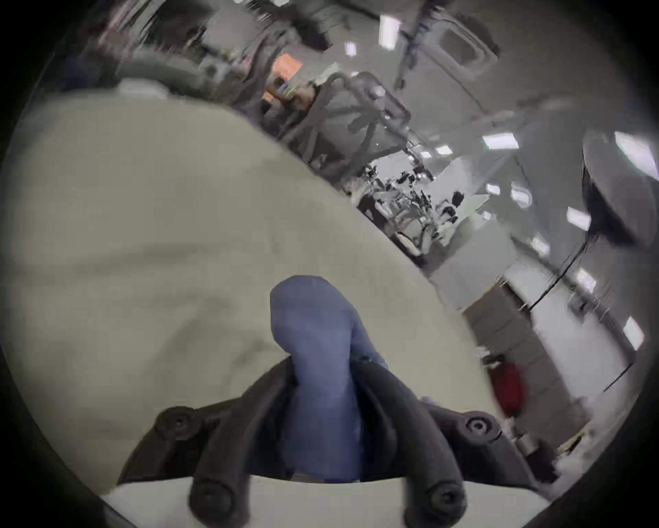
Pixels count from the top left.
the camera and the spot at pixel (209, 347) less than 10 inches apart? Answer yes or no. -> yes
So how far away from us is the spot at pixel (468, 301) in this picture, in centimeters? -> Somewhere near 298.7 centimeters.
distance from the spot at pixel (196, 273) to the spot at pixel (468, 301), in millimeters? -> Close to 3952 millimeters.
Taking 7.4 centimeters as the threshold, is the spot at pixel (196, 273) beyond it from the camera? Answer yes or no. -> yes
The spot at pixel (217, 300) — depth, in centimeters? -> Around 17.1 centimeters.
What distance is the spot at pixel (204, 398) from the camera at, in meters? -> It's roughly 0.103 meters from the lens.
